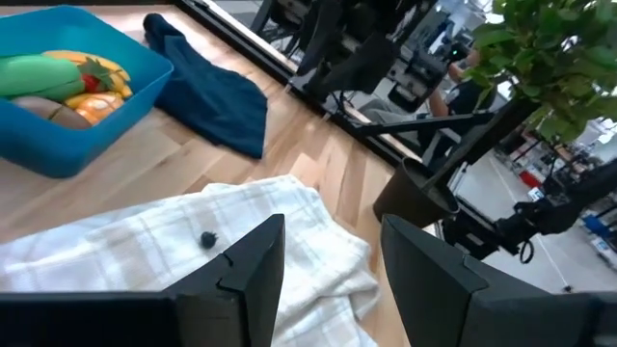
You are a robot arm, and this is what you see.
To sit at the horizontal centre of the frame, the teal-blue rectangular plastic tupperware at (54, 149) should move right.
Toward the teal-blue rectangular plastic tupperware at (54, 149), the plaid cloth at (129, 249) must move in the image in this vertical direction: up.
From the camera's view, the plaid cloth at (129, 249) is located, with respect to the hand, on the left.
